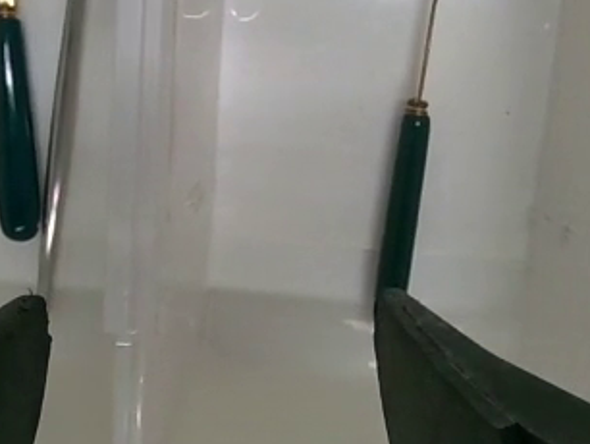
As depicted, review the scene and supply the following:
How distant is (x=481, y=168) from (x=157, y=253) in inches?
5.39

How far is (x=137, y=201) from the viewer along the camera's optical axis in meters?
0.204

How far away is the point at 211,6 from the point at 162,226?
0.096 meters

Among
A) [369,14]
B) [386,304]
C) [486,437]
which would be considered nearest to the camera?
[486,437]

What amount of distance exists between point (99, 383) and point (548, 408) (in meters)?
0.247

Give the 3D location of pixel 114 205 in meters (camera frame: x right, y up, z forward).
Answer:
(-0.049, 0.004, 0.204)

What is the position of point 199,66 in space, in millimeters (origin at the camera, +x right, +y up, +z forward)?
(-35, 56, 275)

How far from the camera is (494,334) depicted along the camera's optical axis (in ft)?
1.008

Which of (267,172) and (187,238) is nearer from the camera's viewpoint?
(187,238)

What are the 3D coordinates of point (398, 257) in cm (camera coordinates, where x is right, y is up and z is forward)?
(3.9, -1.3, 29.4)

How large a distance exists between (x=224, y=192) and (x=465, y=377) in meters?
0.207

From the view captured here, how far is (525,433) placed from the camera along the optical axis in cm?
7.9

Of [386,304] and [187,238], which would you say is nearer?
[386,304]

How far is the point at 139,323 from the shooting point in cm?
21.2

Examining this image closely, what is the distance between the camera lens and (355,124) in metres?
0.290

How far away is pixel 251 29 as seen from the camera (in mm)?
283

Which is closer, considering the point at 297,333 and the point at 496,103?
the point at 496,103

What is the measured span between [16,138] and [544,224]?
19.9 cm

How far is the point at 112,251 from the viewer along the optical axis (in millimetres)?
207

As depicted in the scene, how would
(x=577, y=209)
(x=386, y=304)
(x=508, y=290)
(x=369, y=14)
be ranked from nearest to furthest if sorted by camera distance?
(x=386, y=304) → (x=577, y=209) → (x=369, y=14) → (x=508, y=290)

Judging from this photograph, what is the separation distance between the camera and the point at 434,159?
292 mm

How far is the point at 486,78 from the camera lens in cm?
28.6

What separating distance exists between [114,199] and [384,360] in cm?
9.6
